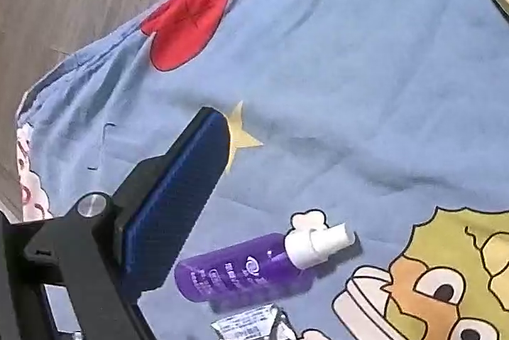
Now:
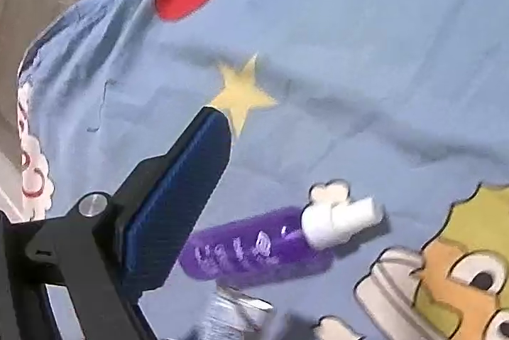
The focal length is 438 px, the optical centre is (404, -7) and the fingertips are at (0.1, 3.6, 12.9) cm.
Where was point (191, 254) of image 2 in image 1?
[187, 277]
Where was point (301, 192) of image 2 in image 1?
[283, 220]
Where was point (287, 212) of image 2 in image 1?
[272, 238]
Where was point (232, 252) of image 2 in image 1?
[225, 275]
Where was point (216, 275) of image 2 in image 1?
[211, 296]
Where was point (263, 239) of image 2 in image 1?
[252, 262]
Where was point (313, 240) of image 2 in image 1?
[295, 261]
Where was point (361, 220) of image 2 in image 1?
[337, 242]
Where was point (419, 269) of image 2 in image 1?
[387, 284]
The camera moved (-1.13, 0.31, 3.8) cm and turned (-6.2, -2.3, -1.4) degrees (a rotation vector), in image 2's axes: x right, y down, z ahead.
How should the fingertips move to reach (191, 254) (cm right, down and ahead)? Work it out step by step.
Match in image 1: (187, 277)
Lens distortion: too large to triangulate
Depth ≈ 19.4 cm
Right of the camera ≈ -12.1 cm
Down from the camera ≈ 14.7 cm
From the fingertips = (right, down, depth) - fingertips = (-12.1, 14.7, 19.4) - (0.1, 3.6, 12.9) = (-12.2, 11.1, 6.5) cm
Would closing now pinch that exact spot? no
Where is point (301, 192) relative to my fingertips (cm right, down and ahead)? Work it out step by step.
Match in image 1: (283, 220)
Lens distortion: too large to triangulate
Depth ≈ 22.2 cm
Right of the camera ≈ -5.8 cm
Down from the camera ≈ 11.1 cm
From the fingertips = (right, down, depth) - fingertips = (-5.8, 11.1, 22.2) - (0.1, 3.6, 12.9) = (-5.9, 7.5, 9.3) cm
Would closing now pinch that exact spot? no
